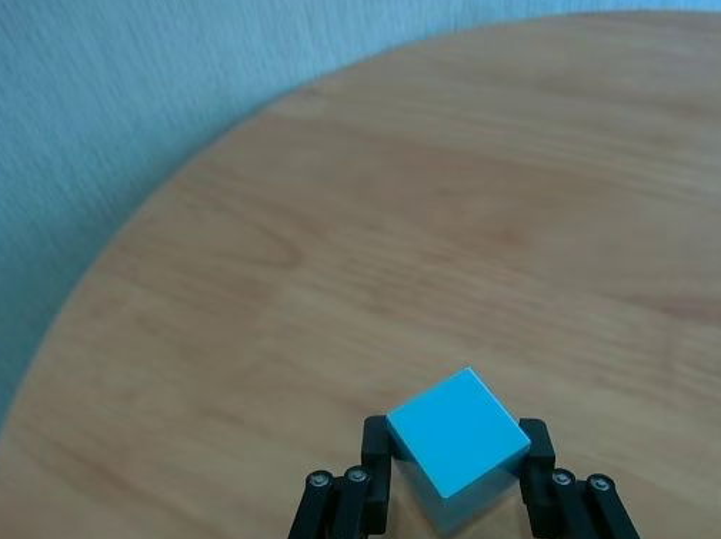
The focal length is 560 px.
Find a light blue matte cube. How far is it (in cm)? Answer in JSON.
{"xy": [463, 447], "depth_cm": 16.2}
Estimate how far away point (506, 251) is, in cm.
26.3
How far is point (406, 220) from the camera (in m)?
0.283
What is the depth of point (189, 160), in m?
0.367
